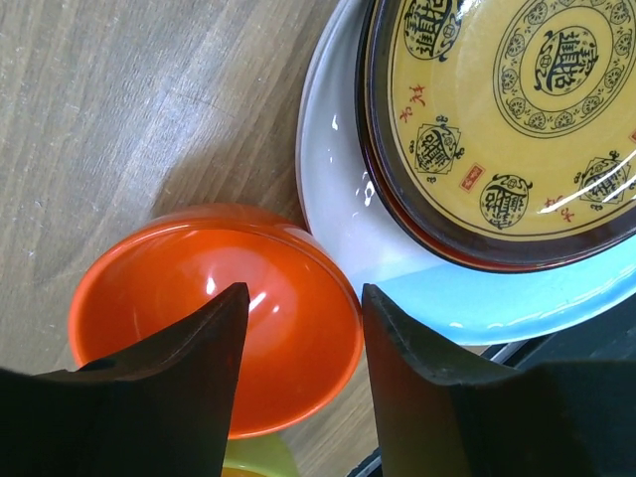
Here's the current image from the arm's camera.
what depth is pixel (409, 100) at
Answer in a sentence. It's 13.8 cm away.
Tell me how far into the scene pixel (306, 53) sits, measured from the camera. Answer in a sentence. I'd estimate 15.7 cm.
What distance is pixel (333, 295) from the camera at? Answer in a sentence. I'd estimate 16.1 cm.
